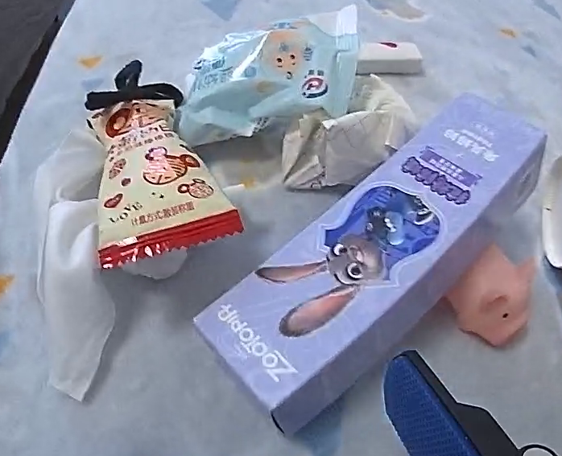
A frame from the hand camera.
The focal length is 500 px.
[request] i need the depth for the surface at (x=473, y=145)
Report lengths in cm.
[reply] around 18.2 cm
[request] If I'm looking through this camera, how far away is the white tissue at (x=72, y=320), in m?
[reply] around 0.163 m
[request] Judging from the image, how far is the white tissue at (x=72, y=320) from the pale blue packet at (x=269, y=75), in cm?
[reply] around 14.1 cm
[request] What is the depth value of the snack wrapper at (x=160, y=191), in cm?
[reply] around 16.8 cm
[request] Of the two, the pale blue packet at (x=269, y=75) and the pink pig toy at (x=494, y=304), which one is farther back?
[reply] the pale blue packet
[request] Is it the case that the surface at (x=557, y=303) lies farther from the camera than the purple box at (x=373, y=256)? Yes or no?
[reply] yes
